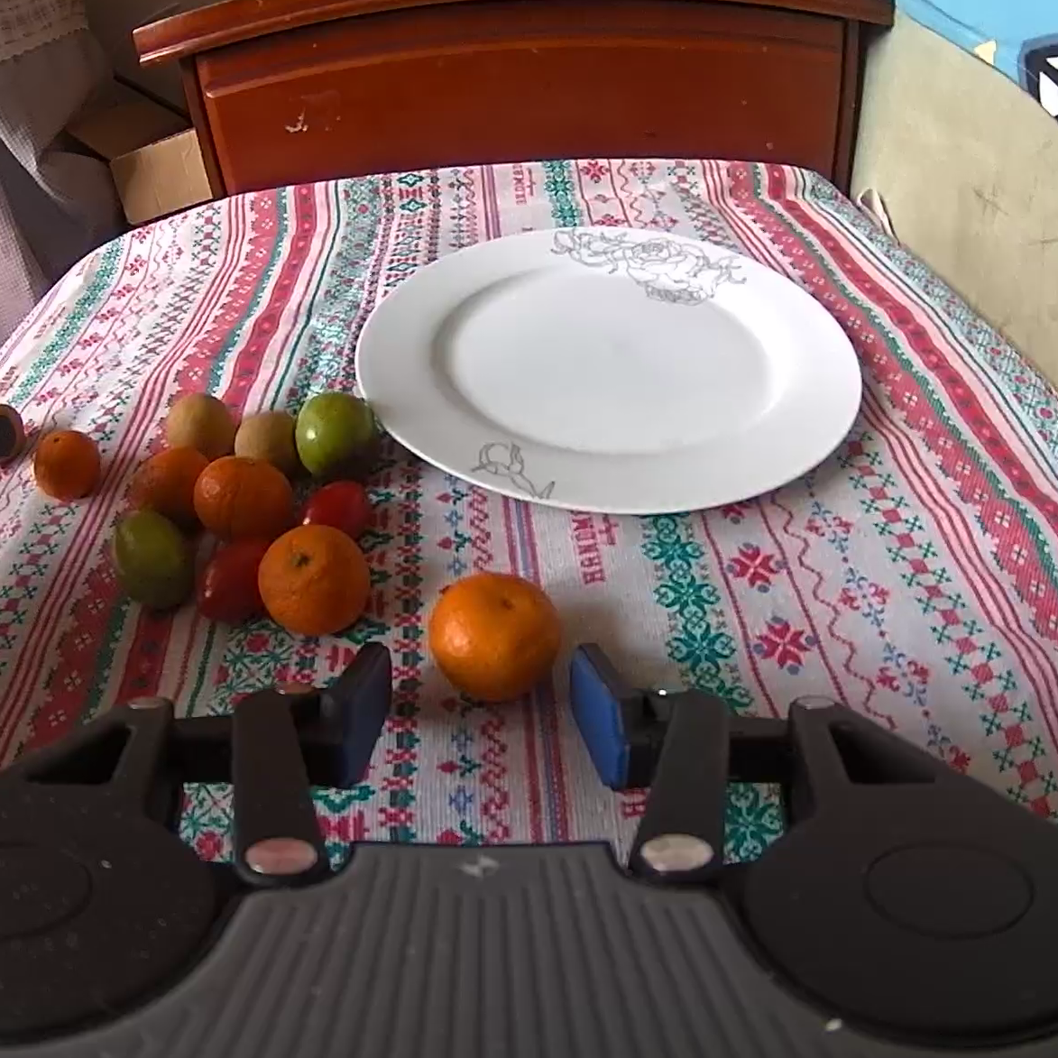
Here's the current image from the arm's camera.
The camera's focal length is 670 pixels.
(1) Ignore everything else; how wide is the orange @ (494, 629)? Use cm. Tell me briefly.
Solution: Roughly 3.3 centimetres.
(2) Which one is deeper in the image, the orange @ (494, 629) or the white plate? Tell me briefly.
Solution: The white plate is the more distant one.
